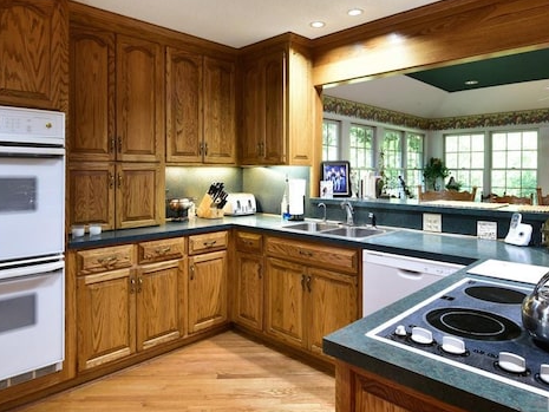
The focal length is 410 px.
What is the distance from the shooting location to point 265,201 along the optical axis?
3.99 m

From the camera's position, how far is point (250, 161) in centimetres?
368

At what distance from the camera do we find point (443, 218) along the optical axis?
2.68 meters

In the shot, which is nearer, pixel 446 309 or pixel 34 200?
pixel 446 309

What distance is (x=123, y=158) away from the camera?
3019mm

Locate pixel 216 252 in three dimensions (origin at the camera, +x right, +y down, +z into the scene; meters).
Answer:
(-0.45, 0.36, 3.25)

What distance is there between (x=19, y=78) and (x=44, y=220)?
767mm

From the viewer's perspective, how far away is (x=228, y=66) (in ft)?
12.1

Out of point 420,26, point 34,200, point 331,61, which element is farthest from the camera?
point 331,61

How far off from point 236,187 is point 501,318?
3.23 m

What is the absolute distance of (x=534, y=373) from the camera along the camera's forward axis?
81 cm

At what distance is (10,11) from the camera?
2258 millimetres

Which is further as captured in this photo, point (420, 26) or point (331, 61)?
point (331, 61)

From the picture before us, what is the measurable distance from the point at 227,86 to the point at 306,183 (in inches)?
43.6

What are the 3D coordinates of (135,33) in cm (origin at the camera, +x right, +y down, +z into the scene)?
(-101, -125, 306)

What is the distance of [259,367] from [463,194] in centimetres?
288

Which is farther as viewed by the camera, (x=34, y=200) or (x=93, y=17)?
(x=93, y=17)

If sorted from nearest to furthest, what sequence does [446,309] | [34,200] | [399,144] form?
[446,309] → [34,200] → [399,144]

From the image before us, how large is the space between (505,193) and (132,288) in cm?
740

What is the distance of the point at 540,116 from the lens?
7.41m

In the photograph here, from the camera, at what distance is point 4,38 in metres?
2.25

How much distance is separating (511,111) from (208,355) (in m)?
7.43

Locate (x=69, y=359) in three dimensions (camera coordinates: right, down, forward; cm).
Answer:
(-122, 91, 250)
